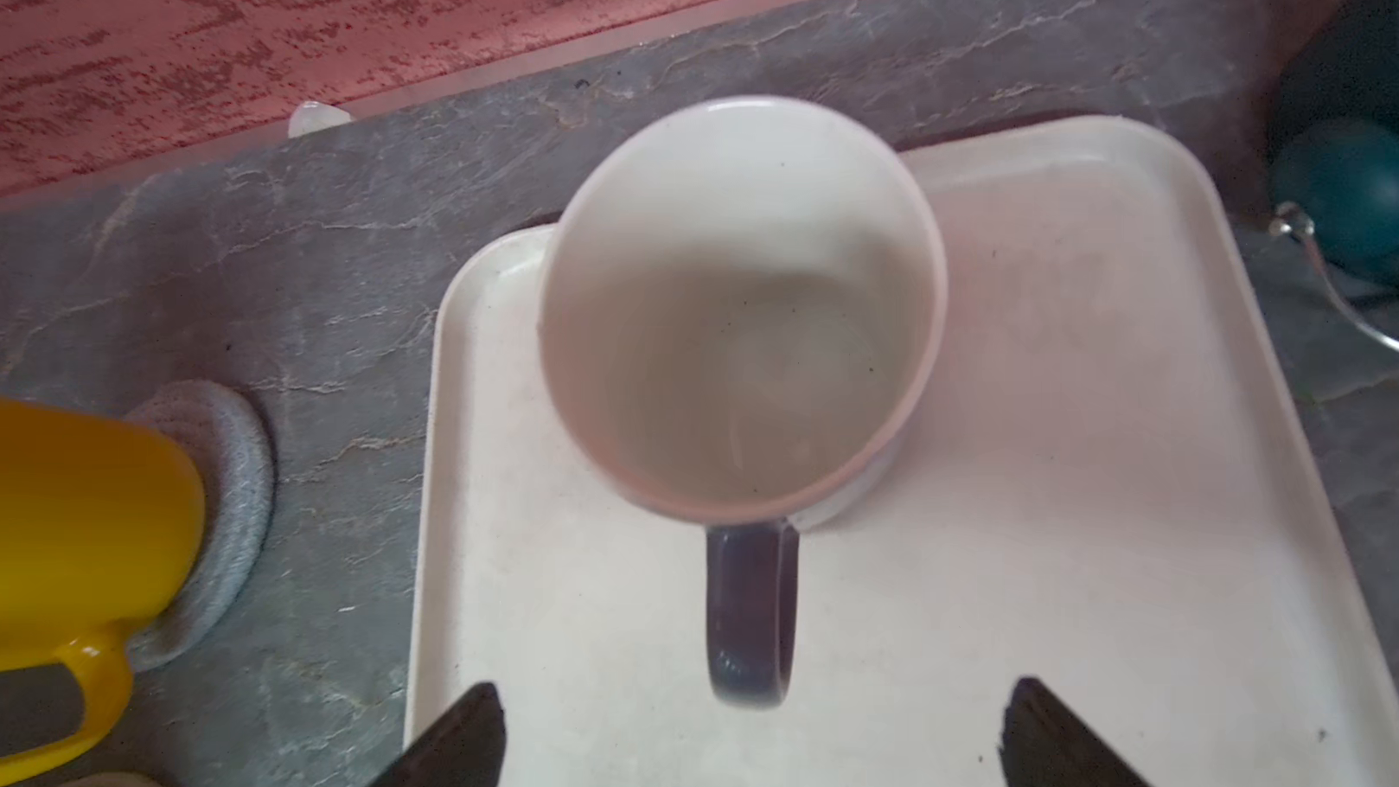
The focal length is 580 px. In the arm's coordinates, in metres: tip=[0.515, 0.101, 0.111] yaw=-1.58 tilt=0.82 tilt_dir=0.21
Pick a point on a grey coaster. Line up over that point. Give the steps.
Grey coaster: pixel (194, 411)
Going straight down, the gripper lands at: (765, 697)
Gap right in the picture ≈ -0.253 m
Gap up in the picture ≈ 0.089 m
Picture right, in the arm's axes = (cos(yaw), sin(yaw)) = (cos(-1.58), sin(-1.58)) = (-0.009, -1.000)
Picture up, in the arm's axes = (-sin(yaw), cos(yaw)) = (1.000, -0.009)
Move = gap right * picture right + gap up * picture up = -0.253 * (-0.009, -1.000) + 0.089 * (1.000, -0.009) = (0.091, 0.252) m
Goal = tip + move = (0.515, 0.101) + (0.091, 0.252) = (0.606, 0.353) m
Distance to move = sqrt(0.091^2 + 0.252^2) = 0.268 m
Lined up already (within 0.02 m)? 0.268 >= 0.02, so no
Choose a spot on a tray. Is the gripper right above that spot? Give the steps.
Tray: pixel (1093, 537)
Going straight down, the gripper lands at: (765, 697)
Gap right in the picture ≈ 0.086 m
Gap up in the picture ≈ 0.033 m
Picture right, in the arm's axes = (cos(yaw), sin(yaw)) = (cos(-1.58), sin(-1.58)) = (-0.009, -1.000)
Picture up, in the arm's axes = (-sin(yaw), cos(yaw)) = (1.000, -0.009)
Move = gap right * picture right + gap up * picture up = 0.086 * (-0.009, -1.000) + 0.033 * (1.000, -0.009) = (0.032, -0.086) m
Goal = tip + move = (0.515, 0.101) + (0.032, -0.086) = (0.547, 0.015) m
Distance to move = sqrt(0.032^2 + (-0.086)^2) = 0.092 m
Lined up (within 0.02 m)? 0.092 >= 0.02, so no
